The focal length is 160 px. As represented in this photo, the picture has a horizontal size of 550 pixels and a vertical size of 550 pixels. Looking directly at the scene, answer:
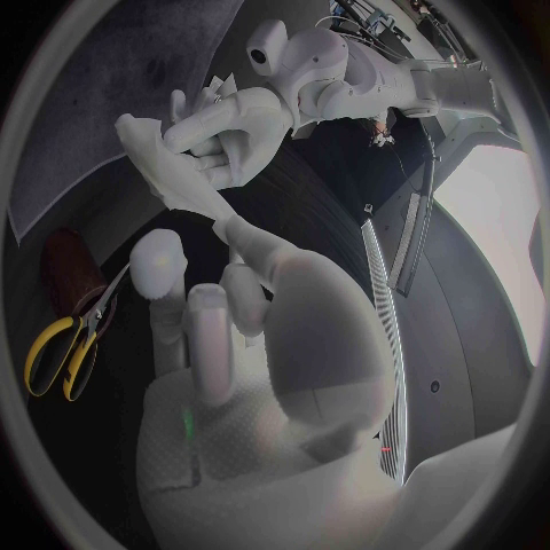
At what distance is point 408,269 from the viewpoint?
480 millimetres

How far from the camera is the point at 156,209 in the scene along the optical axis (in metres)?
0.275

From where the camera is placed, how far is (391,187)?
199.9cm

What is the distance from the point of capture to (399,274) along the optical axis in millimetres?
522

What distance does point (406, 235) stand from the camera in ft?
1.664

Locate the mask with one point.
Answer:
[155,155]

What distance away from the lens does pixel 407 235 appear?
0.503m

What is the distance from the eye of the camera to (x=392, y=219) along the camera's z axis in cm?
194.8
